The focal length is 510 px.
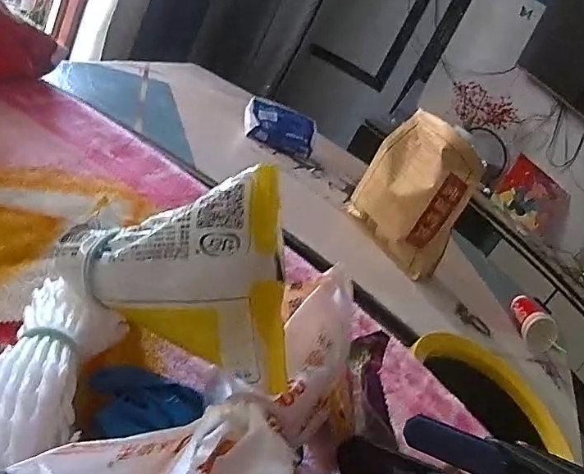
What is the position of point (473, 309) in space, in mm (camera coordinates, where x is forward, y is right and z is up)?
(928, 355, -121)

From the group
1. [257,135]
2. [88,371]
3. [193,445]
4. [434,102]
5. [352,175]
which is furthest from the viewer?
[434,102]

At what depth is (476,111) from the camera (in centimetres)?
221.5

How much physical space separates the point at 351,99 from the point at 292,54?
0.405 m

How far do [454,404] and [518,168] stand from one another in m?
2.136

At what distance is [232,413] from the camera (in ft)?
0.429

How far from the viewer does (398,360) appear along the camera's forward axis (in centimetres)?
34.6

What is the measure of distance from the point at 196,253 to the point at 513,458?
0.588 feet

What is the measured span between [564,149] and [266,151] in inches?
67.38

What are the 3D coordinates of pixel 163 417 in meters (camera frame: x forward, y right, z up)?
(0.168, -0.045, -0.065)

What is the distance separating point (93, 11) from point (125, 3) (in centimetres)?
15.5

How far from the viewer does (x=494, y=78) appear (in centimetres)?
215.5

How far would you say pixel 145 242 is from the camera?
166mm

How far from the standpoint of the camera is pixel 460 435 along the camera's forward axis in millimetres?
225

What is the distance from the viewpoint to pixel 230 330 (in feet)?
0.524

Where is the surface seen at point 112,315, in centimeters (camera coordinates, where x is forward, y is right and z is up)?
(17.7, -6.6, -2.8)

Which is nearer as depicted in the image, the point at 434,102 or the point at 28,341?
the point at 28,341

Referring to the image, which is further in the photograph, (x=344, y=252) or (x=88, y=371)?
(x=344, y=252)

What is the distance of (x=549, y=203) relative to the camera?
2166 mm

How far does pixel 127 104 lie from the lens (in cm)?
94.3

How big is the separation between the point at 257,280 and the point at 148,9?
1886 millimetres

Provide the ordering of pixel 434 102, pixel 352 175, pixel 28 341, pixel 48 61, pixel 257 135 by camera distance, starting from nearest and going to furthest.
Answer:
pixel 28 341 < pixel 48 61 < pixel 257 135 < pixel 352 175 < pixel 434 102

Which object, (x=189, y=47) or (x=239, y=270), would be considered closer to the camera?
(x=239, y=270)
